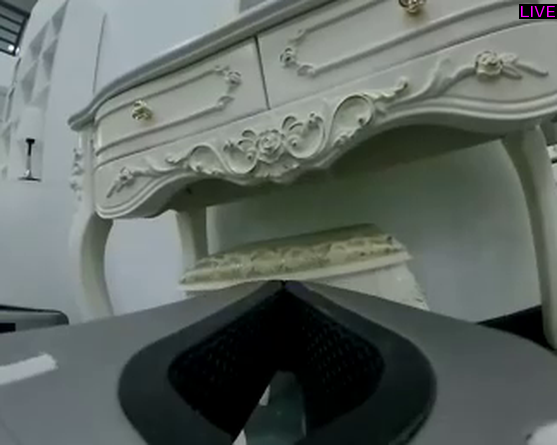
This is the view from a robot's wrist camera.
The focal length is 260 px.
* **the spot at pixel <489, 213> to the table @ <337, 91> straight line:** 534 mm.
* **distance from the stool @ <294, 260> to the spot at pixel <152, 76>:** 363 mm.
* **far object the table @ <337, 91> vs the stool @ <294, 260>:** The stool.
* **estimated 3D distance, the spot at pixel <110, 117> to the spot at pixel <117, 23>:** 1262 mm.
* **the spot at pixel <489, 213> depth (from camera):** 526 mm.
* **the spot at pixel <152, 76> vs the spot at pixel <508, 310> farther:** The spot at pixel <508, 310>.
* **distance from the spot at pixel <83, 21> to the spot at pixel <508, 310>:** 2193 mm.
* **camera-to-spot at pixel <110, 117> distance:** 383 mm.
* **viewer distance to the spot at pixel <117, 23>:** 1027 mm.
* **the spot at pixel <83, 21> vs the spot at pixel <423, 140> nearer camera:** The spot at pixel <423, 140>.
